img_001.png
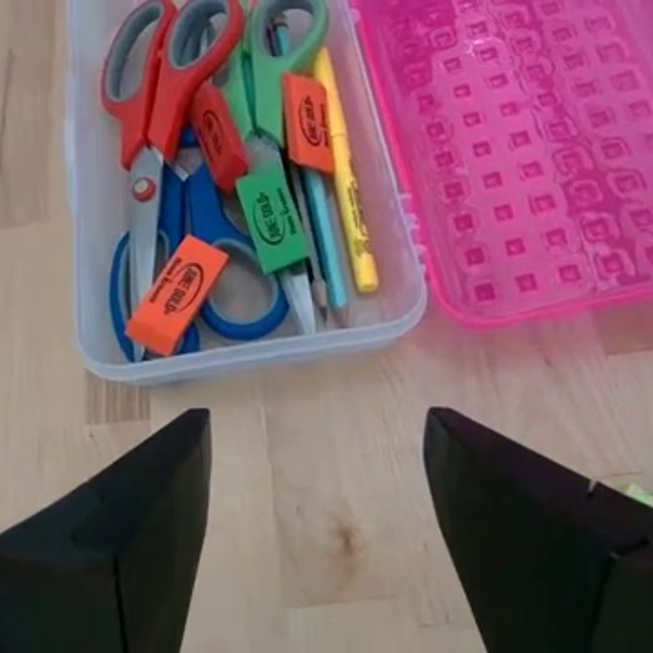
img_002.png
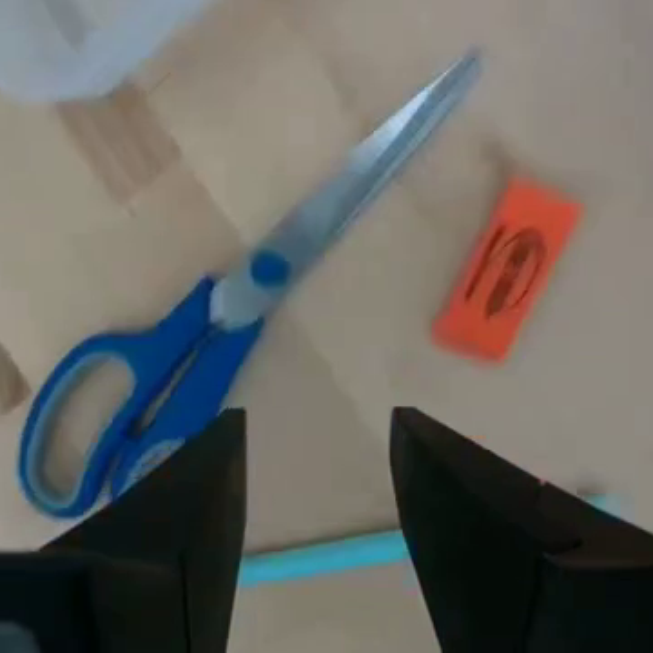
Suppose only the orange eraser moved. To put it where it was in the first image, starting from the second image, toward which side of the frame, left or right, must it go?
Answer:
left
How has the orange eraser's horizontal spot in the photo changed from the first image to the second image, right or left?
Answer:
right
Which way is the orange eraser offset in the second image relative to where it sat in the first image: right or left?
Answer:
right
